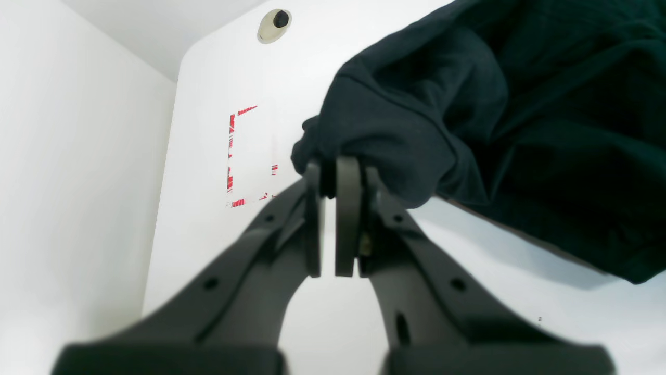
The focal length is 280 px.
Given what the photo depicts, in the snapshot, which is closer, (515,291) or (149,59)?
(515,291)

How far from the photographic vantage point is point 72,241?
0.449m

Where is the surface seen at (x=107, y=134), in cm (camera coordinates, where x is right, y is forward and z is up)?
(-43.2, 52.3, 10.5)

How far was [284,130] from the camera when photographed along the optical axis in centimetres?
37.7

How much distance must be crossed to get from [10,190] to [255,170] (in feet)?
1.197

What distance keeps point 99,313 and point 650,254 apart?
0.666 m

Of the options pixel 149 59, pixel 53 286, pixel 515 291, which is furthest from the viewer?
pixel 149 59

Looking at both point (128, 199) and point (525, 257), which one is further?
point (128, 199)

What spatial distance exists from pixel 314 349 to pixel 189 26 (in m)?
0.622

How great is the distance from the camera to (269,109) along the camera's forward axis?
1.328ft

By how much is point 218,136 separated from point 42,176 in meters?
0.281

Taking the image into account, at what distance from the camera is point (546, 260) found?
21.3cm

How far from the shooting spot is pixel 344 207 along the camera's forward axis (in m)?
0.095

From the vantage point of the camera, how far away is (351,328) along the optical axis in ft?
0.843

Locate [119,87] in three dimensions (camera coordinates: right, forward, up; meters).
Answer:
(-0.437, 0.559, 0.206)

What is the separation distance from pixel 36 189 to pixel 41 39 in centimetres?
25.4

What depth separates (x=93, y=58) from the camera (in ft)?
1.720

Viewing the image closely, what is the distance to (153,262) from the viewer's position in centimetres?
41.1

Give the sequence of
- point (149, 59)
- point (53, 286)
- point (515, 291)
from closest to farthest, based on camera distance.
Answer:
point (515, 291) < point (53, 286) < point (149, 59)

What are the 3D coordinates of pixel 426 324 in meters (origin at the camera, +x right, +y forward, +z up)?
(0.020, 0.063, -0.030)

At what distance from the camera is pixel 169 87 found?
652 millimetres

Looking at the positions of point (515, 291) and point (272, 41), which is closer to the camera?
point (515, 291)

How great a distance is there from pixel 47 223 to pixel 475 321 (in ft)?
1.983
